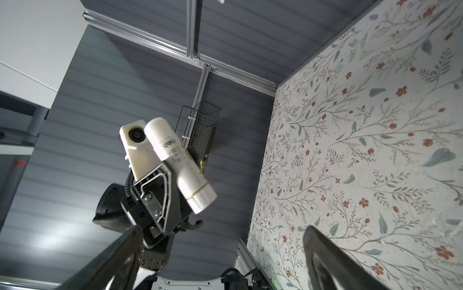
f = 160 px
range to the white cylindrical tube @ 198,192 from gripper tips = 2.2 inches.
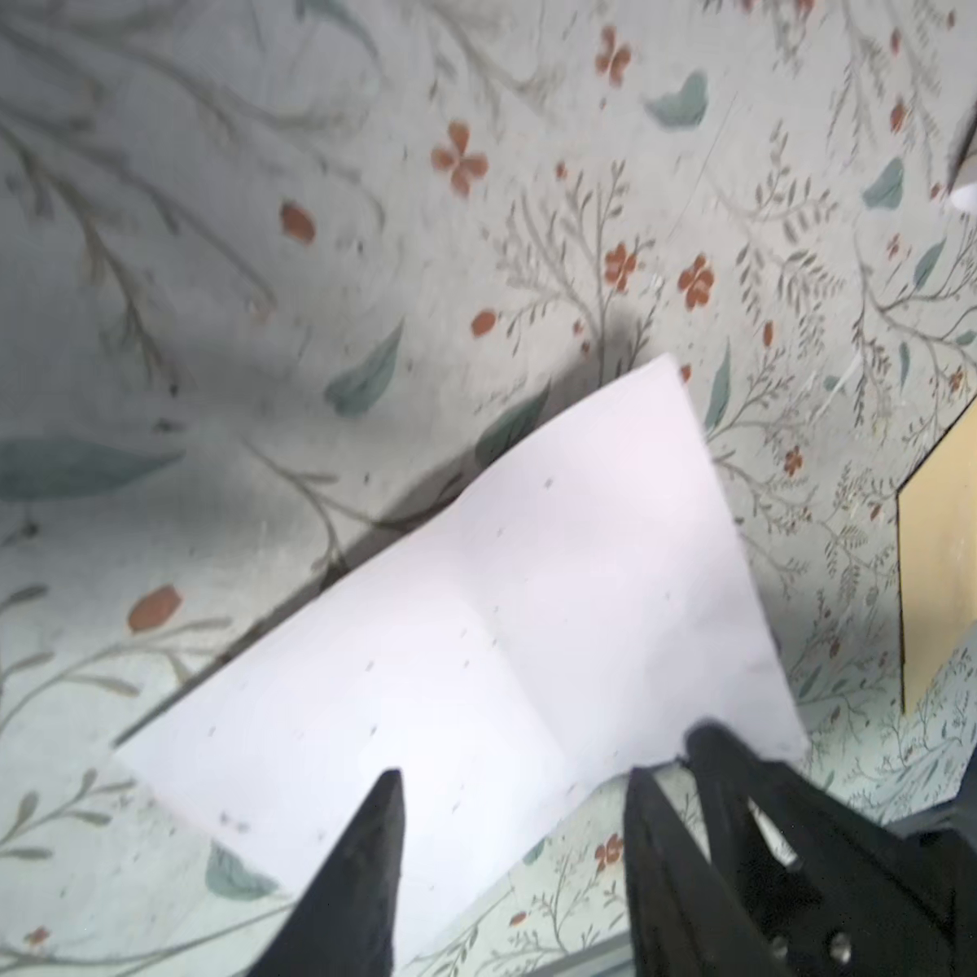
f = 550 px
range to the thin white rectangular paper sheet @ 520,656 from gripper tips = 3.3 inches.
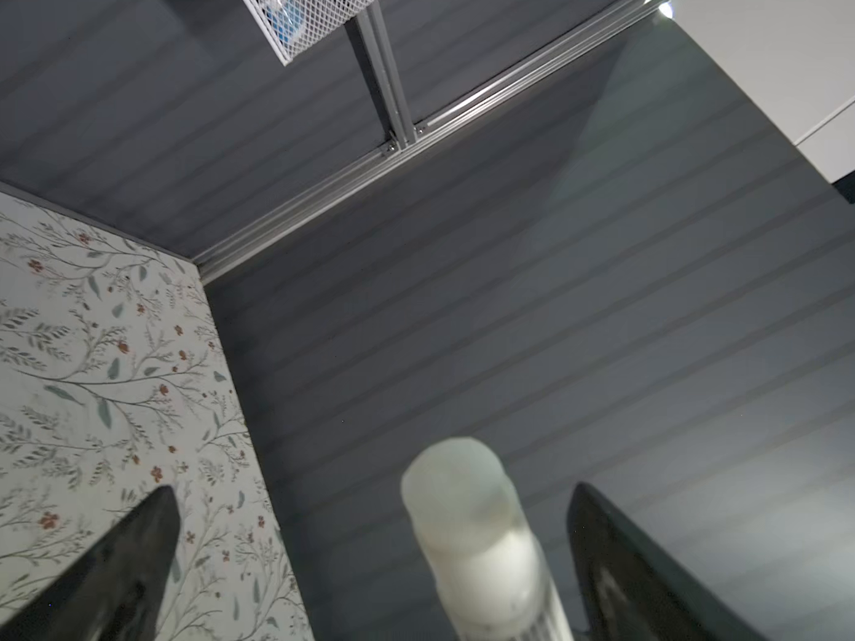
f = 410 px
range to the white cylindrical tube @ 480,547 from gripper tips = 1.0 inches.
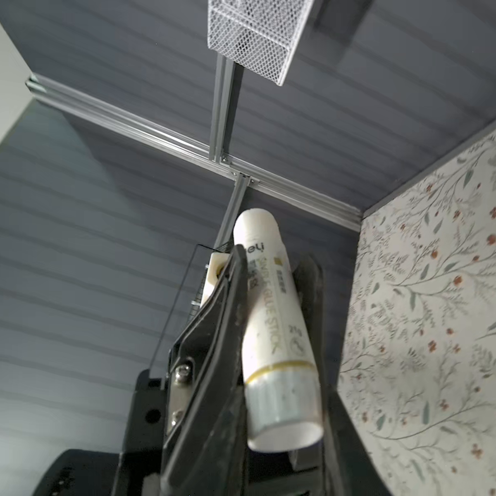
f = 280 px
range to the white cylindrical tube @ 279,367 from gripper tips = 0.7 inches.
